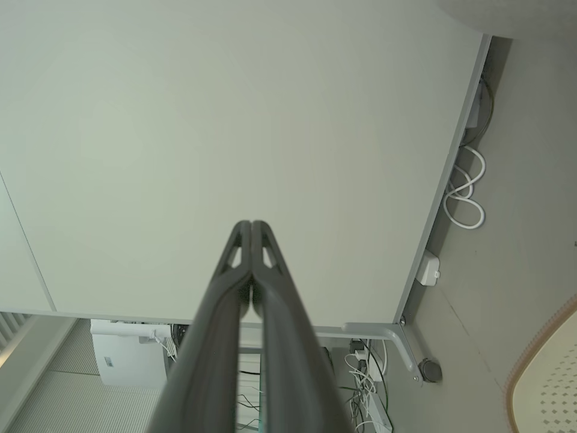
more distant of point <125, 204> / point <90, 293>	Point <90, 293>
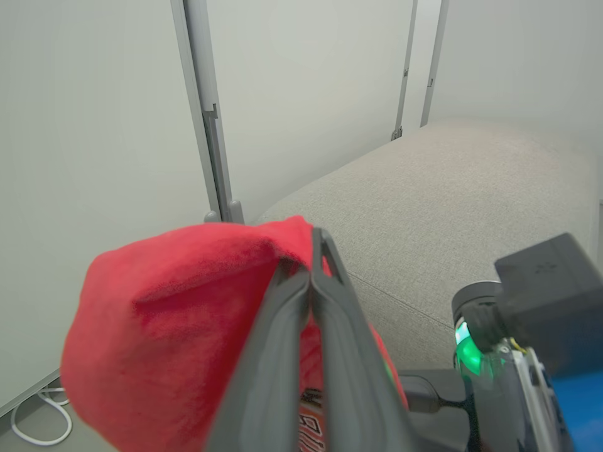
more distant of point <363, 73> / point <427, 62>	Point <427, 62>
